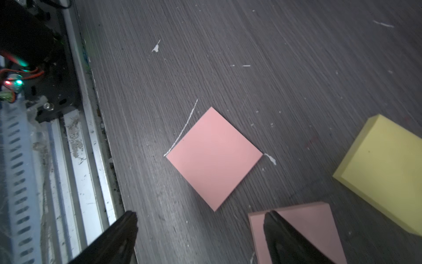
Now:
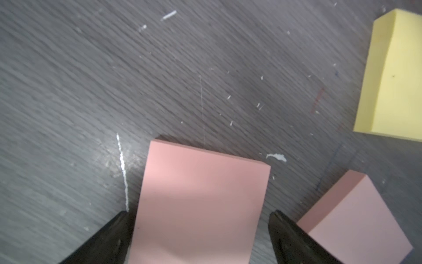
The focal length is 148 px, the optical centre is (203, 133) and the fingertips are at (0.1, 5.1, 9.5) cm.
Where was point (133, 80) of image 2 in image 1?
[216, 82]
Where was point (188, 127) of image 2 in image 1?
[229, 113]
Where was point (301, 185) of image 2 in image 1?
[279, 186]
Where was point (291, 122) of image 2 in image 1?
[288, 144]
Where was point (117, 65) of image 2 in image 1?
[214, 74]
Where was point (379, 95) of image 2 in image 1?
[353, 156]
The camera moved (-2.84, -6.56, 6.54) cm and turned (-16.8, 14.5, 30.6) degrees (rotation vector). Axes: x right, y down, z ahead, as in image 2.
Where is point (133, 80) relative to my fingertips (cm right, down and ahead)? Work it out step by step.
Same point in image 1: (216, 82)
Lens distortion: small, but non-square pixels can throw off triangulation
Depth by eye ≈ 8.7 cm
Right of the camera ≈ -4.2 cm
Down from the camera ≈ -2.9 cm
Offset = (right, down, depth) - fingertips = (-4.2, -2.9, 8.7) - (0.1, 5.1, 9.5) = (-4.3, -8.0, -0.8) cm
Between the fingers? no
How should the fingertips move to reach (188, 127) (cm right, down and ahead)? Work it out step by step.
Same point in image 1: (229, 113)
Lens distortion: small
Without the rotation = (229, 113) rotated by (16.8, -14.5, -30.6) degrees = (166, 66)
Parallax in y = 66 - 127 = -61 px
Pixels from centre = 66 - 133 = -67 px
Depth = (focal length * move down - pixels from centre * move ahead) / parallax = (148 * (-6.56) - (-67) * 6.54) / (-61) = (-970.88 - (-438.18)) / (-61) = -532.7 / (-61) = 8.7 cm
Right of the camera = (x - centre x) * depth / focal length = (188 - 203) * 8.7 / 148 = -0.9 cm
Down from the camera = (y - centre y) * depth / focal length = (127 - 133) * 8.7 / 148 = -0.4 cm
Offset = (right, down, depth) - fingertips = (-0.9, -0.4, 8.7) - (0.1, 5.1, 9.5) = (-1.0, -5.5, -0.8) cm
Between the fingers? no
